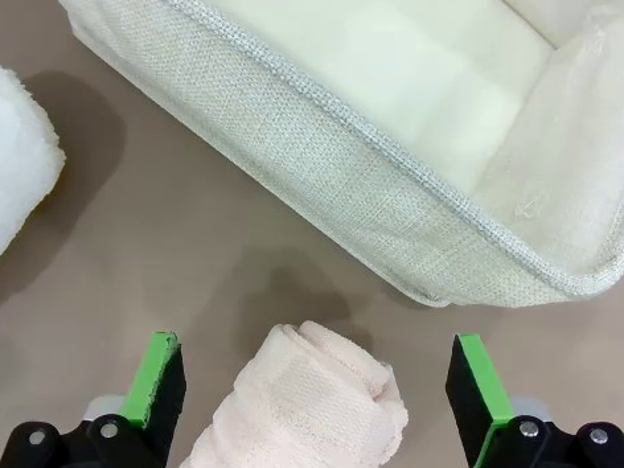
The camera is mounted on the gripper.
Operator: Any idea how far the spot at <13, 438> is from the spot at <225, 282>, in centimeters?
Robot: 16.2 cm.
Operator: Any idea how far the spot at <58, 95> is from the spot at <388, 432>, in centimeters?
Robot: 23.7 cm.
Operator: Any idea how far the spot at <323, 105> is from the spot at <591, 65>, in centimeters?
Robot: 18.9 cm.
Operator: How much extra distance from the camera does the spot at <225, 282> have compared with the spot at <388, 432>, in centimeters?
Robot: 5.0 cm.
